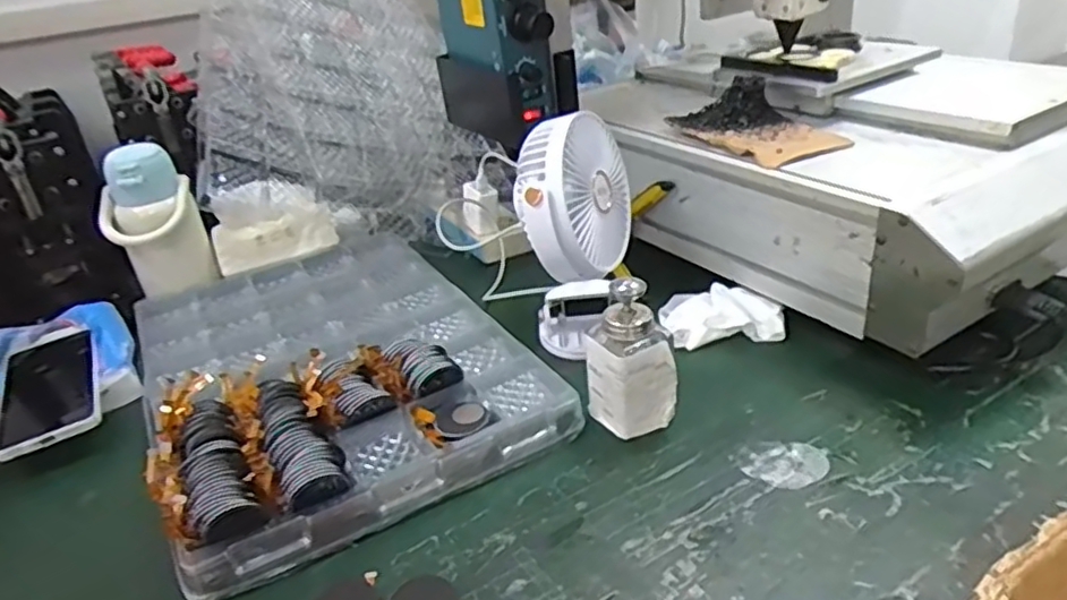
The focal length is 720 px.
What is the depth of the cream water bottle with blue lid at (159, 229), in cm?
77.7
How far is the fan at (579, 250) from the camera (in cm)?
68.0
